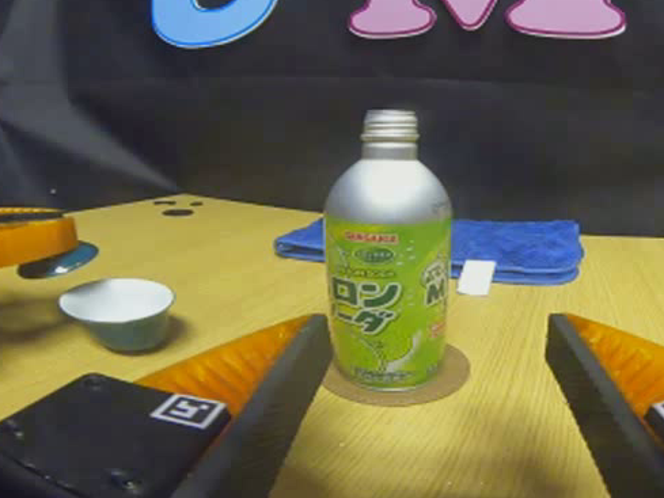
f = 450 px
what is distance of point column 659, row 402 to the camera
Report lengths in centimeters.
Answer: 8.1
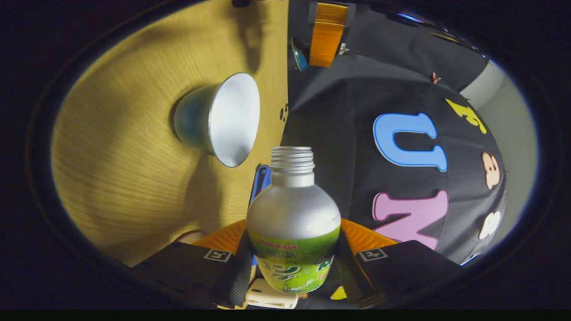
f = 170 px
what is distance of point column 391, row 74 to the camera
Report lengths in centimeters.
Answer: 44.5
